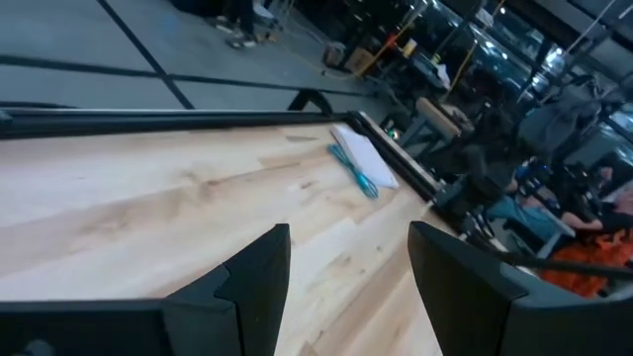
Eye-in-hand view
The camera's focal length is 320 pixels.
Input: Of the spot at (480, 262) and the spot at (218, 246), which one is farther from the camera?
Output: The spot at (218, 246)
Input: What distance separates the spot at (560, 66) from the spot at (218, 246)?
Output: 5049 mm
Input: Looking at this photo, is the spot at (560, 66) farther from the camera than the spot at (302, 131)?
Output: Yes
Input: Find the distance between the spot at (480, 133) and the spot at (480, 262).
Output: 602 mm
Input: Need depth of the spot at (340, 106) from the camera.
Output: 3707 mm
Input: How far back from the lens is the spot at (480, 133)?
Output: 602 mm
Input: I need to know if the spot at (441, 46) is closer than 7000 mm to the camera.
Output: Yes
Input: What's the spatial distance between the spot at (340, 106) and the spot at (441, 46)?
Output: 1804 mm
